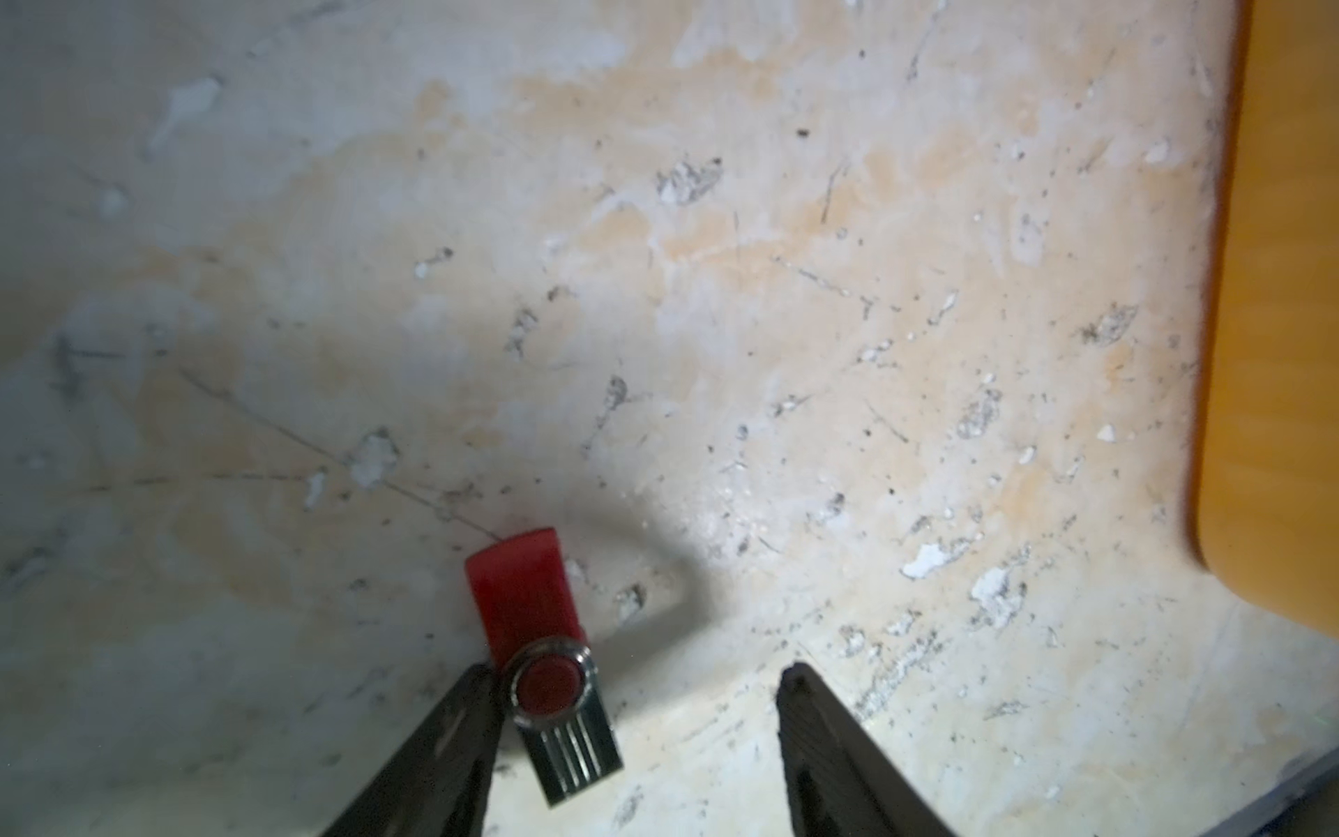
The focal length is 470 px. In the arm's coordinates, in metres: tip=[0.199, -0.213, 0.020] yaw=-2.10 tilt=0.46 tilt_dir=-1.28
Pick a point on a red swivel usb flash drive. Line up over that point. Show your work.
Red swivel usb flash drive: at (535, 637)
Where the gripper would land: (636, 652)
Error right in the image ≈ -0.022 m
Error up in the image ≈ 0.012 m
Image right, in the arm's axes = (cos(yaw), sin(yaw)) = (cos(-2.10), sin(-2.10)) = (-0.505, -0.863)
Image up, in the arm's axes = (-sin(yaw), cos(yaw)) = (0.863, -0.505)
Move = error right × image right + error up × image up = -0.022 × (-0.505, -0.863) + 0.012 × (0.863, -0.505) = (0.021, 0.013) m
Goal = tip + move = (0.199, -0.213) + (0.021, 0.013) = (0.220, -0.200) m
Length of the move = √(0.021² + 0.013²) = 0.025 m
Lined up already (within 0.02 m)? 0.025 ≥ 0.02, so no
